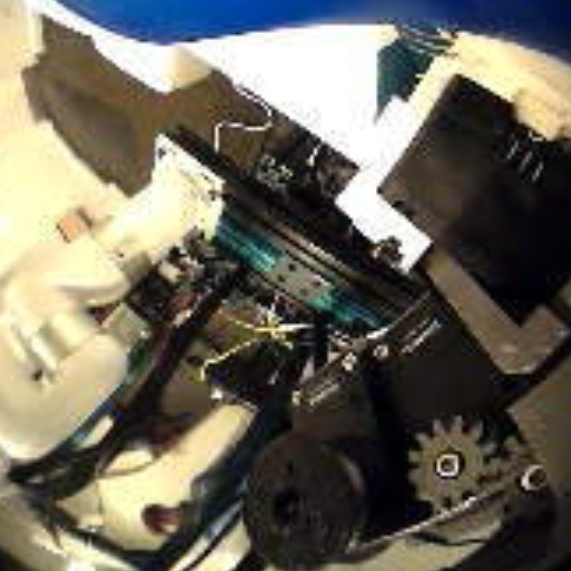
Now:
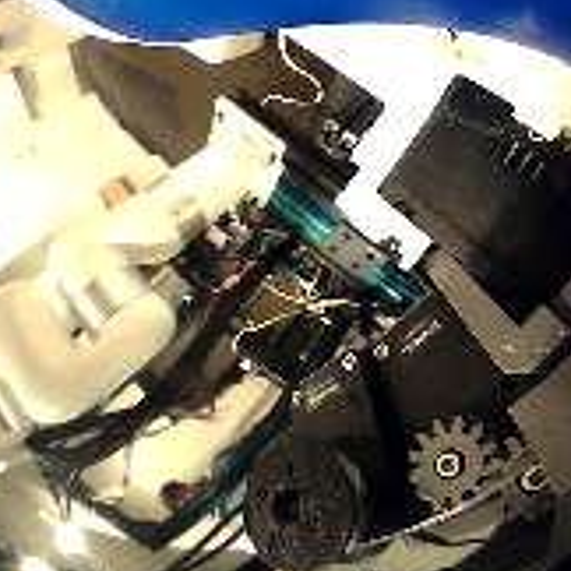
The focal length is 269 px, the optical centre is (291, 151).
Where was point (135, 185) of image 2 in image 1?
[92, 217]
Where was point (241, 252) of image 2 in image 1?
[195, 284]
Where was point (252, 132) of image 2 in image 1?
[191, 169]
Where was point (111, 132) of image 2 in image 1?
[64, 161]
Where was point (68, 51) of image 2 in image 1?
[21, 77]
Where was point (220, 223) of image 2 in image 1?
[170, 258]
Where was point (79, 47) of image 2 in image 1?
[30, 74]
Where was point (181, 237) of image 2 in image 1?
[127, 278]
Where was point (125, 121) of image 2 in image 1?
[79, 149]
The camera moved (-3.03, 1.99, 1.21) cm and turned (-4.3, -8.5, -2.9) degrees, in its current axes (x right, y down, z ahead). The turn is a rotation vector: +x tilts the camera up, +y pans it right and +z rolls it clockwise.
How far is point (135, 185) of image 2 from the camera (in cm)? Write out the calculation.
Same point in image 1: (92, 217)
Lens distortion: too large to triangulate
Depth by eye ≈ 227.6 cm
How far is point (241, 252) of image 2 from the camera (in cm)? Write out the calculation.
Same point in image 1: (195, 284)
Lens distortion: too large to triangulate
Depth by eye ≈ 52.5 cm
